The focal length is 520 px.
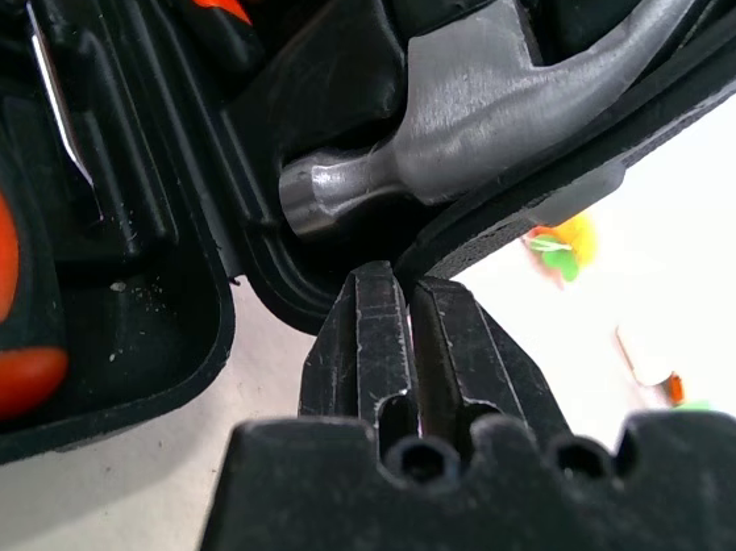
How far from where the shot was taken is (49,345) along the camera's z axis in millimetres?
103

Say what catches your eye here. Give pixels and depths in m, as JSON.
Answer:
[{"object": "hammer", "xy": [477, 129], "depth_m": 0.105}]

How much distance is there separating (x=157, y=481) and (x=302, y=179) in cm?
8.4

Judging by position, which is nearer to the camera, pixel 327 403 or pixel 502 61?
pixel 327 403

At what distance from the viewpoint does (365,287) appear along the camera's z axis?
9.7 cm

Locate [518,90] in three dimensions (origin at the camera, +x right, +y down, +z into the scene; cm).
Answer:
(2.9, -3.6, 10.1)

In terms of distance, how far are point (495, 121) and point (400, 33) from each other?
0.04 m

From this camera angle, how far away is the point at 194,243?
0.453 ft

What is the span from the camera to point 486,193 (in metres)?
0.10

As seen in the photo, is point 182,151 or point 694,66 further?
point 182,151

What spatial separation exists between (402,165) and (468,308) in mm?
43

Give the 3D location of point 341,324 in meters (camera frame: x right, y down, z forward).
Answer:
(-0.004, 0.008, 0.084)

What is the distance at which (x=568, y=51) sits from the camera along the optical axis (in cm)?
10.2

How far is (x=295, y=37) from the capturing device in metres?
0.14

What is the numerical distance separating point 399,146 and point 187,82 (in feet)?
0.24

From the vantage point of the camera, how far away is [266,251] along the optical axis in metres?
0.14

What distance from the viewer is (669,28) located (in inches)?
3.53

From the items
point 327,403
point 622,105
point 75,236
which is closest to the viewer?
point 327,403
